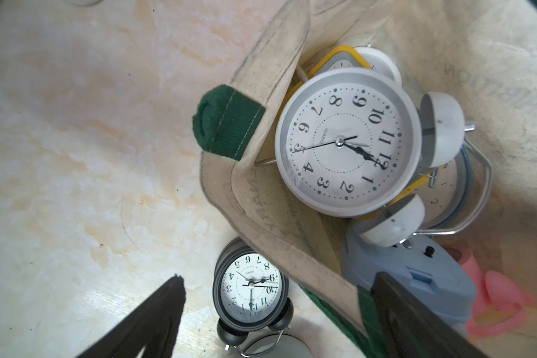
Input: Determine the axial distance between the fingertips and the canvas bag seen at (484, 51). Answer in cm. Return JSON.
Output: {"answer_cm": 12.5}
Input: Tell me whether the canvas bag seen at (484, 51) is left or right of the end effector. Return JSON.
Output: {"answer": "right"}
